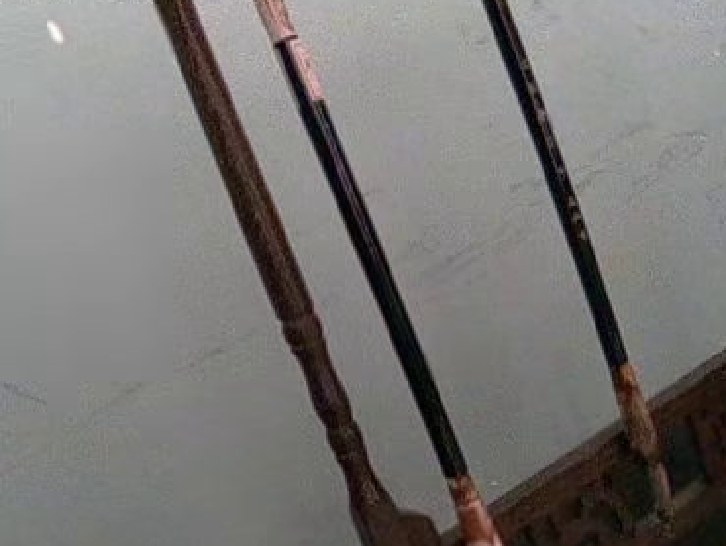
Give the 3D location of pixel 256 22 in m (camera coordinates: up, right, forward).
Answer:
(0.127, -0.055, 0.402)

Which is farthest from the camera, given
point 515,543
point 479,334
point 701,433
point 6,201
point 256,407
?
point 479,334

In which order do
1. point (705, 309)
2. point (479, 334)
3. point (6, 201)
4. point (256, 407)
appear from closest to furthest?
point (6, 201) → point (256, 407) → point (479, 334) → point (705, 309)

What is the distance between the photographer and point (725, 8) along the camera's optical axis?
52.8 cm

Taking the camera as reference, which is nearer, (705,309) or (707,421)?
(707,421)

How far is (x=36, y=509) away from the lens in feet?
1.23

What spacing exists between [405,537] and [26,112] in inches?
10.40

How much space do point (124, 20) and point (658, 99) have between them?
0.33m

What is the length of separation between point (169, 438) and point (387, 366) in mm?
131

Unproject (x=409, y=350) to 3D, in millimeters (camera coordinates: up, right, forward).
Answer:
(-27, 15, 267)

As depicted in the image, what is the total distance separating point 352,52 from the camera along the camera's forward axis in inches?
16.74

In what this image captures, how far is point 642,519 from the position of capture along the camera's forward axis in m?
0.31

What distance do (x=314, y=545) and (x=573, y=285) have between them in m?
0.23

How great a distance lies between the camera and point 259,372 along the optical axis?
419 millimetres

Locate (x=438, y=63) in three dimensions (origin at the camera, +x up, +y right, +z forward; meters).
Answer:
(0.116, 0.041, 0.447)

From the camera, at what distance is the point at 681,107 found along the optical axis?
1.711 feet

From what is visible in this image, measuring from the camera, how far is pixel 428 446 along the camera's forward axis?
1.523ft

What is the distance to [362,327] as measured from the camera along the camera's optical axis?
0.44 metres

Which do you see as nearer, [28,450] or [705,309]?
[28,450]

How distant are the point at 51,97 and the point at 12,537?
8.65 inches

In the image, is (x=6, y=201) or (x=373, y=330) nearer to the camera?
(x=6, y=201)

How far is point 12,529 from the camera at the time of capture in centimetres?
37.0

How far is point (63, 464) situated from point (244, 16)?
24.6cm
